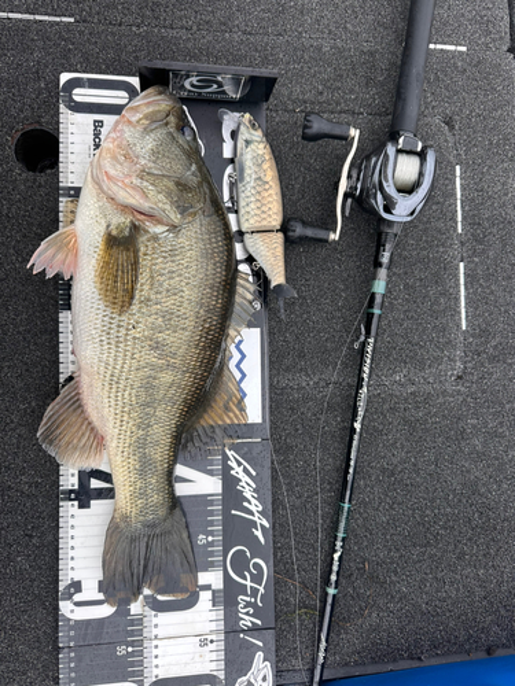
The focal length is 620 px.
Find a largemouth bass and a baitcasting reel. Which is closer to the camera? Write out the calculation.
Largemouth bass: at (144, 334), depth ~ 52.2 cm
Baitcasting reel: at (372, 179), depth ~ 61.5 cm
Compare the depths: 52.2 < 61.5
Closer to the camera: largemouth bass
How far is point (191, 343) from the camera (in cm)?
53.3
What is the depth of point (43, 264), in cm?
54.4
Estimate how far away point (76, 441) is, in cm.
57.8
